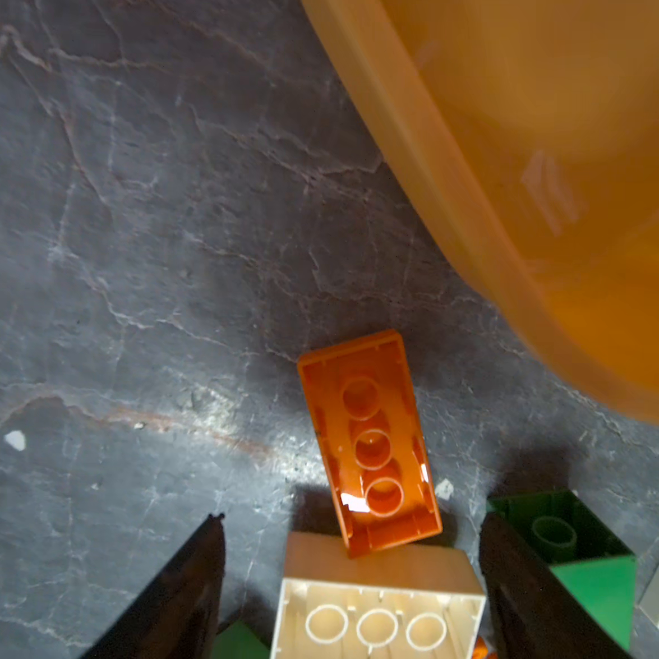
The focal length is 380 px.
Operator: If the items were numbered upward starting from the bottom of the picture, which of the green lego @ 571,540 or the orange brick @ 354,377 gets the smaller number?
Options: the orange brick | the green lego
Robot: the green lego
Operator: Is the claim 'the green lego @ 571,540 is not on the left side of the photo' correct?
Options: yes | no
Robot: yes
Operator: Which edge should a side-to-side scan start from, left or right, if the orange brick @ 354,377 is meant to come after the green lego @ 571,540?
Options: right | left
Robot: right
